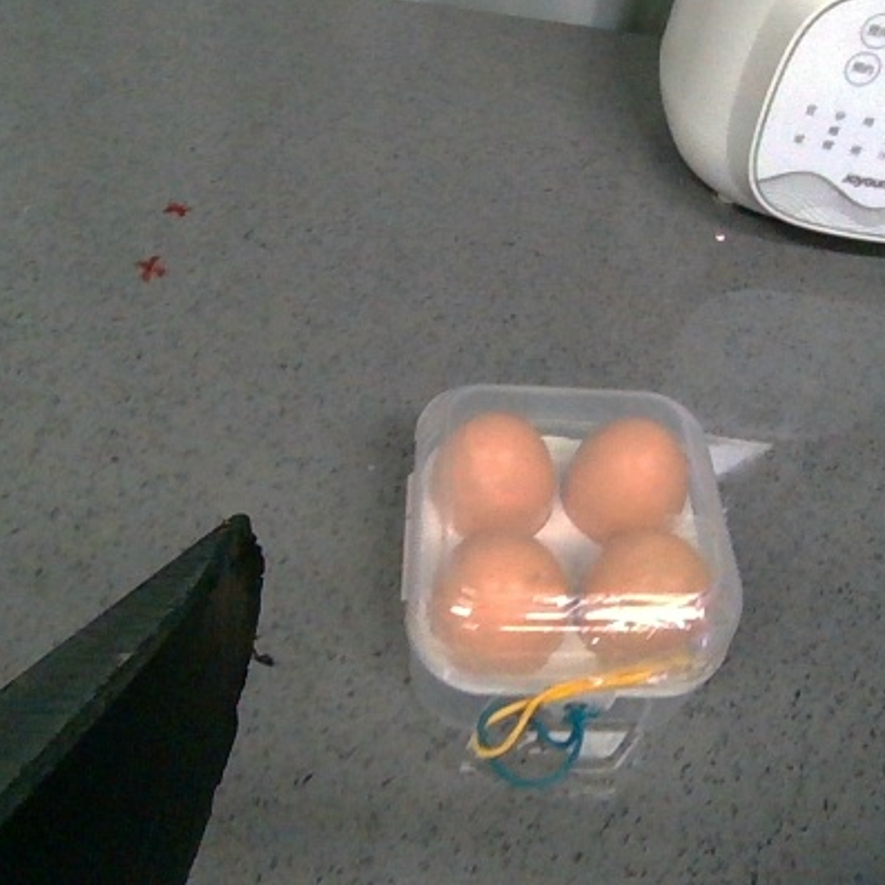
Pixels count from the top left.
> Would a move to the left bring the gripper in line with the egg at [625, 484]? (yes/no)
No
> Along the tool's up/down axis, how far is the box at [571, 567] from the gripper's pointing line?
11.8 cm down
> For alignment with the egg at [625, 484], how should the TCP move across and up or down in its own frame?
1.9 cm right and 10.9 cm down
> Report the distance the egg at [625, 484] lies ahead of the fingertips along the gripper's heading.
15.3 cm
